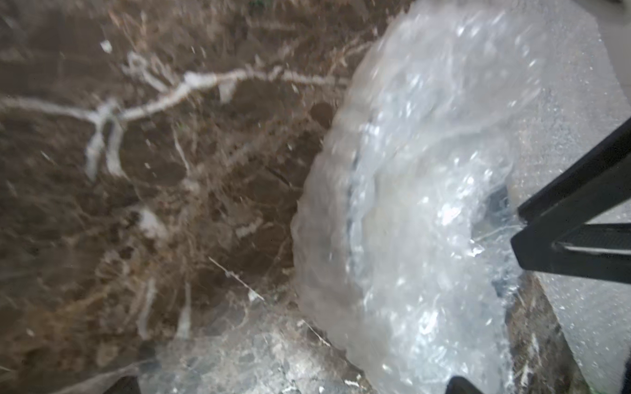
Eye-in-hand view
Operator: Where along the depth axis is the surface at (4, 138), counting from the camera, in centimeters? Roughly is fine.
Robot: approximately 11 centimeters
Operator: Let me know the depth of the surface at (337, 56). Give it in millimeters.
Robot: approximately 207 millimeters
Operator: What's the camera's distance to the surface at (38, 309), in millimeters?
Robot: approximately 110 millimeters
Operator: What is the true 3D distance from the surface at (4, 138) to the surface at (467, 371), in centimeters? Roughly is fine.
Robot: approximately 21 centimeters
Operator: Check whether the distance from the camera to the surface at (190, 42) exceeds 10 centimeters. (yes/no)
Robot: yes
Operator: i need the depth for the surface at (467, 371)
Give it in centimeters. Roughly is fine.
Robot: approximately 14 centimeters
